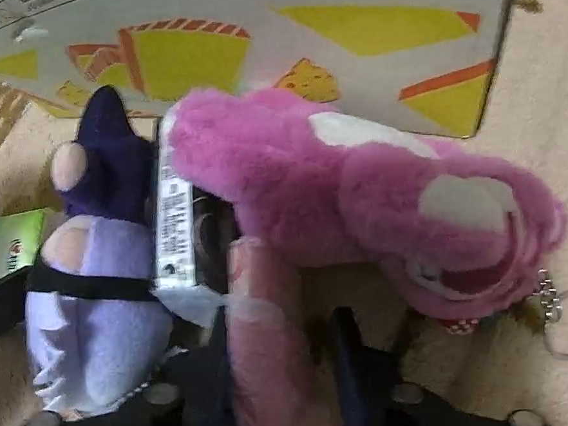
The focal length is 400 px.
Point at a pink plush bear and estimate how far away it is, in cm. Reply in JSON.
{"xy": [462, 229], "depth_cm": 7.5}
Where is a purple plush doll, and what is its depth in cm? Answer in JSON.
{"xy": [90, 352], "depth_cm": 9.6}
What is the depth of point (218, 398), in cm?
7.7
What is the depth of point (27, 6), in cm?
11.0
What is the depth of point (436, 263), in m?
0.086
